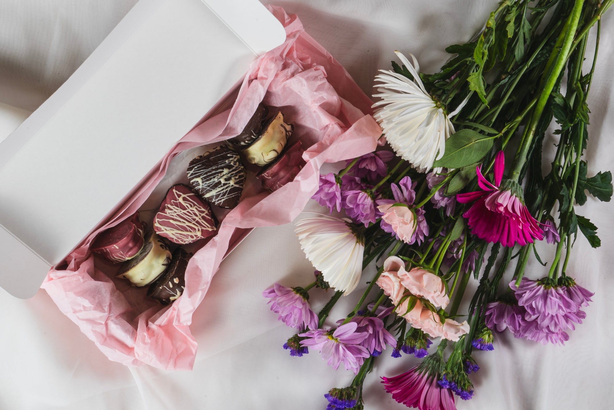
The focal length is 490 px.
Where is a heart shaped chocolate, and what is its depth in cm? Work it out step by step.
Location: (184, 216)
Edges: (162, 203), (213, 234)
Apparent span = √((213 − 162)² + (234 − 203)²) = 60 px
Actual span ≈ 4.9 cm
Distance from the camera = focal length × actual span ÷ apparent span = 490 × 4.9 ÷ 60 = 40.0 cm
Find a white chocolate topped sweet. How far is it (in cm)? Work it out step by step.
Location: (147, 262)
Edges: (130, 281), (165, 241)
Apparent span = √((165 − 130)² + (281 − 241)²) = 53 px
Actual span ≈ 4.3 cm
Distance from the camera = focal length × actual span ÷ apparent span = 490 × 4.3 ÷ 53 = 39.8 cm
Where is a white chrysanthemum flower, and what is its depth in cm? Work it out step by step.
Location: (412, 116)
Edges: (394, 51), (431, 166)
Apparent span = √((431 − 394)² + (166 − 51)²) = 121 px
Actual span ≈ 7.6 cm
Distance from the camera = focal length × actual span ÷ apparent span = 490 × 7.6 ÷ 121 = 30.8 cm
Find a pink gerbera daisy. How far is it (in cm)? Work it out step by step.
Location: (500, 210)
Edges: (477, 167), (523, 245)
Apparent span = √((523 − 477)² + (245 − 167)²) = 91 px
Actual span ≈ 5.4 cm
Distance from the camera = focal length × actual span ÷ apparent span = 490 × 5.4 ÷ 91 = 29.1 cm
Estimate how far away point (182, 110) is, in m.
0.357
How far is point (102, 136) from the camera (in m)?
0.343
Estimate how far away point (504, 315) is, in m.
0.356
